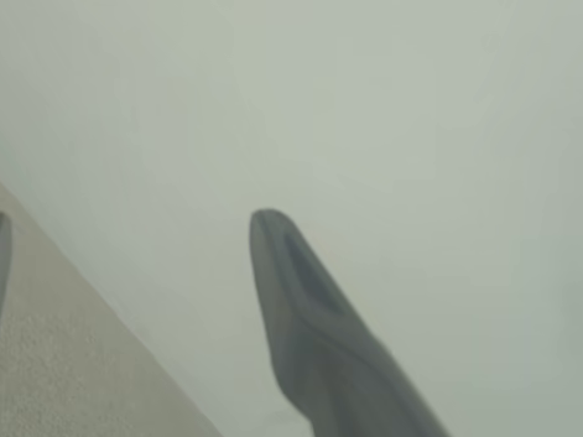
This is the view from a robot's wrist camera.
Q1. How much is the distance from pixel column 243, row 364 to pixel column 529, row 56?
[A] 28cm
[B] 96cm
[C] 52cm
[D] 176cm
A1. C

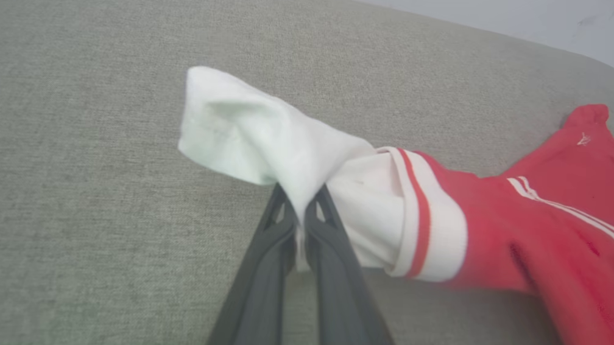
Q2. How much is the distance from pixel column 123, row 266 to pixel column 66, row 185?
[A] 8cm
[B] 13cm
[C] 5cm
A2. C

